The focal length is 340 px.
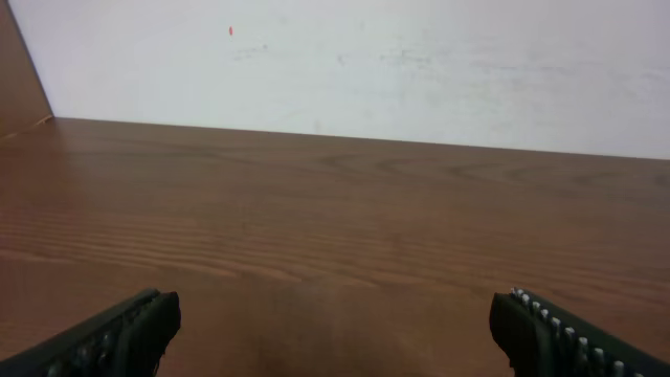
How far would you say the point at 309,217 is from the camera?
15.92 inches

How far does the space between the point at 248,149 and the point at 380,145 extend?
0.735ft

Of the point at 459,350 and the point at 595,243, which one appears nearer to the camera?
the point at 459,350

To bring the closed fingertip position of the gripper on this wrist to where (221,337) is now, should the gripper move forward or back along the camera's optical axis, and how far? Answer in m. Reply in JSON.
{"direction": "forward", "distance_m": 0.169}

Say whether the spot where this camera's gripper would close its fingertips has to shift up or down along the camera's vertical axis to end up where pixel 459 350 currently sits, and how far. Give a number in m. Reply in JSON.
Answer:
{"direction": "down", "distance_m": 0.094}

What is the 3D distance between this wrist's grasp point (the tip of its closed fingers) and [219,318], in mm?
220

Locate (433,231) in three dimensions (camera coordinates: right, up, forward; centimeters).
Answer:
(11.1, -5.0, 39.4)

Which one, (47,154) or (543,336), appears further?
(47,154)

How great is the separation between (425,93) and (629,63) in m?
0.32

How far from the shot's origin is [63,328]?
0.26 meters

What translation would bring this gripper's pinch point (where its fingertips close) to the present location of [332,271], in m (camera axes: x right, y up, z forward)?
(-0.004, -0.047, 0.236)

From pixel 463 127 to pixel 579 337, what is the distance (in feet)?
1.88

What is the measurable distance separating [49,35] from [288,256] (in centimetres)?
56.5

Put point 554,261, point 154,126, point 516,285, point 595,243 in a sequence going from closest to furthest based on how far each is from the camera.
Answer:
1. point 516,285
2. point 554,261
3. point 595,243
4. point 154,126

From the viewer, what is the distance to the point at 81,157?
19.62 inches

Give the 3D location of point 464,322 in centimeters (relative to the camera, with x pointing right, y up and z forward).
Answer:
(10.8, -11.4, 29.0)

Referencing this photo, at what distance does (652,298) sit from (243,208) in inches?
17.10

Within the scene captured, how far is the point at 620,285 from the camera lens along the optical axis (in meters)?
0.34

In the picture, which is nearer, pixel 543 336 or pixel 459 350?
pixel 543 336

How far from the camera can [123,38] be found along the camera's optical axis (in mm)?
548

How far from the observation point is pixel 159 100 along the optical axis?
0.60 metres

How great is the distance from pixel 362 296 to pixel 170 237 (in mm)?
213

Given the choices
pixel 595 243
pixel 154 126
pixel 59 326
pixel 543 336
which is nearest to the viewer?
pixel 543 336

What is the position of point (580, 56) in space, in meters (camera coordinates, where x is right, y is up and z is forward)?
(0.382, 0.209, 0.530)

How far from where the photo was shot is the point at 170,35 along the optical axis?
543 millimetres

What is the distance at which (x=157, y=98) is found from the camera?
0.60 metres

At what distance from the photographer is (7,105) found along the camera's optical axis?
53.9cm
